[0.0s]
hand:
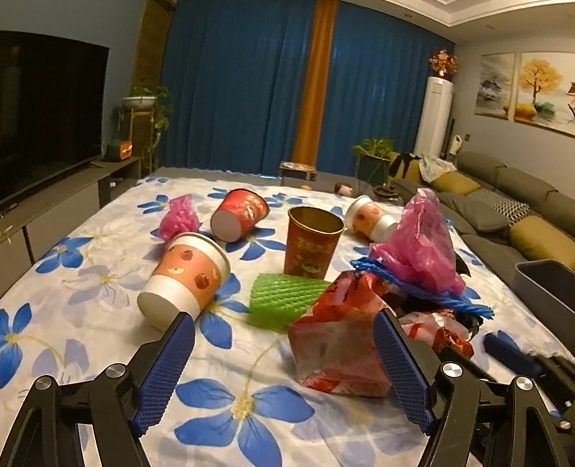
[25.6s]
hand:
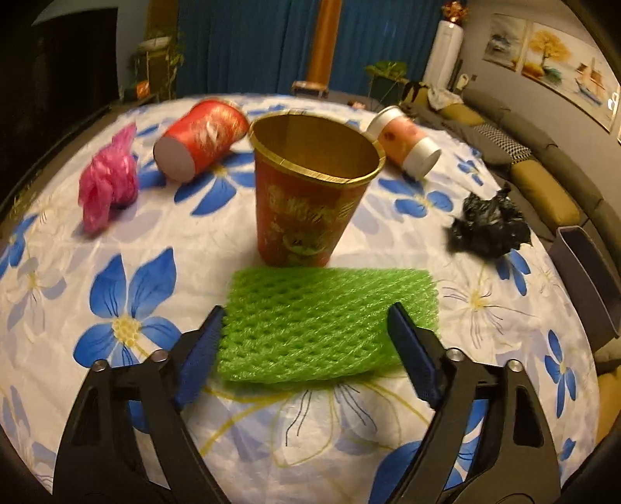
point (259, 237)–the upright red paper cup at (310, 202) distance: 59 mm
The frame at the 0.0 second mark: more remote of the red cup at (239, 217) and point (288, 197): point (288, 197)
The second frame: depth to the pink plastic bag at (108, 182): 134 mm
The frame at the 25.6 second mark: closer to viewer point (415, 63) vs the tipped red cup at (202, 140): the tipped red cup at (202, 140)
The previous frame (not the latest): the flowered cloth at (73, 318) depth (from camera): 214 mm
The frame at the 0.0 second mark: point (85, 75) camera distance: 1223 mm
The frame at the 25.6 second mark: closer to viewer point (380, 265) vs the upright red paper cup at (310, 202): the upright red paper cup at (310, 202)
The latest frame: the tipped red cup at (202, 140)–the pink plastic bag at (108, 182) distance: 90 mm
